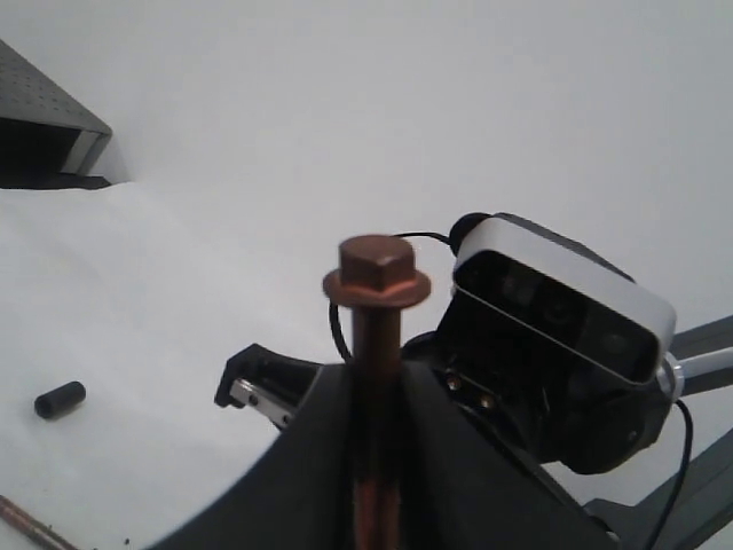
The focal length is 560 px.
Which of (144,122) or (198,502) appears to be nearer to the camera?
(198,502)

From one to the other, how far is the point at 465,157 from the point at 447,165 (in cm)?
2.6

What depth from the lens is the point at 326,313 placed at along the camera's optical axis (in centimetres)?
81.8

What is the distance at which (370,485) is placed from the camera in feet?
0.352

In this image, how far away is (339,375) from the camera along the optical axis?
0.354 feet

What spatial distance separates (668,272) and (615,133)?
0.188 meters

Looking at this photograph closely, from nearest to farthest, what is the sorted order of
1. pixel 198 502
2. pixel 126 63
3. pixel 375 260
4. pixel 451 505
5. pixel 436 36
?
pixel 451 505, pixel 375 260, pixel 198 502, pixel 436 36, pixel 126 63

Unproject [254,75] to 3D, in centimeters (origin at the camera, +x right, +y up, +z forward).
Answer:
(-15.7, 24.5, 79.2)

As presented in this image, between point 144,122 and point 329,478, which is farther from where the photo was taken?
point 144,122

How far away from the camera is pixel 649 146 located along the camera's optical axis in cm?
71.2

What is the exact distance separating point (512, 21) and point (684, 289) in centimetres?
40.4

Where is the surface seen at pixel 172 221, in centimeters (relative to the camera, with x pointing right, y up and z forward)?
(-28.7, 4.3, 83.4)

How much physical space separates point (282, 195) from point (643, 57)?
0.497 m

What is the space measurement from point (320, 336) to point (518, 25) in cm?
49.4

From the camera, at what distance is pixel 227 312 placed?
71.7cm

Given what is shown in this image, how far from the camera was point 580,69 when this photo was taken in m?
0.715

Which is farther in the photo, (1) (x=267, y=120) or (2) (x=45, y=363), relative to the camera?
(1) (x=267, y=120)

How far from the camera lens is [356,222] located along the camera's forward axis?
79.1 centimetres

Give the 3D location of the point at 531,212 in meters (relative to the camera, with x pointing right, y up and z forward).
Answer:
(0.217, 0.051, 0.746)

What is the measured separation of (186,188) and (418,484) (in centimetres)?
81.1

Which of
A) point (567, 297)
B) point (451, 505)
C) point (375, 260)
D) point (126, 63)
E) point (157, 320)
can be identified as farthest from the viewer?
point (126, 63)

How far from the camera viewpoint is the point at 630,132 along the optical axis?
2.342 feet

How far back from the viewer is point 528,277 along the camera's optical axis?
0.640ft
